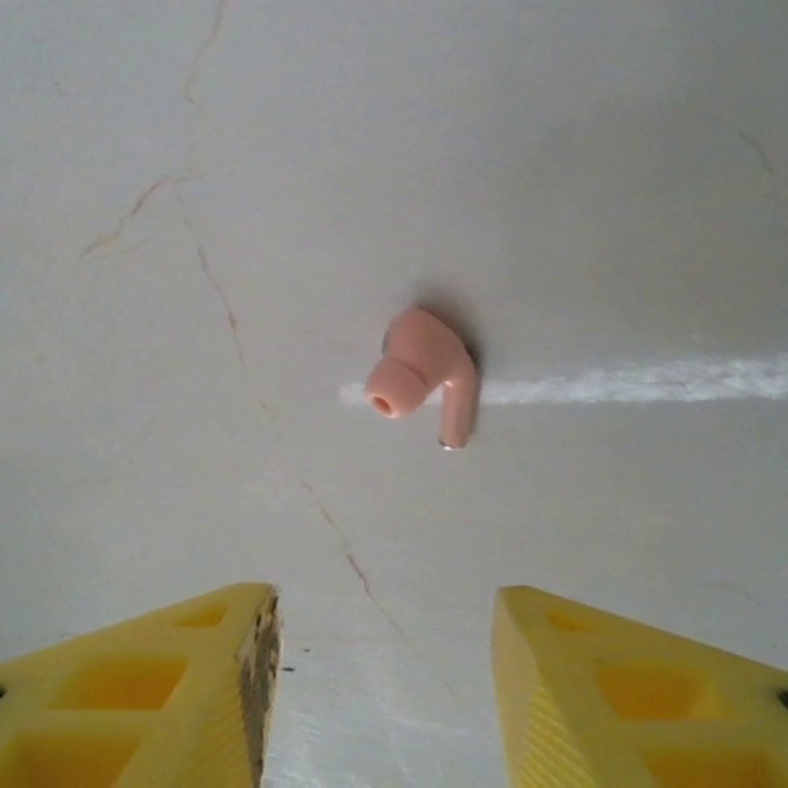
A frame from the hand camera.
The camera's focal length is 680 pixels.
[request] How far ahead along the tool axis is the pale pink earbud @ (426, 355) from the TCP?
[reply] 2.0 in
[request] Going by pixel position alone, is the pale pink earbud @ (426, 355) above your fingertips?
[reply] yes
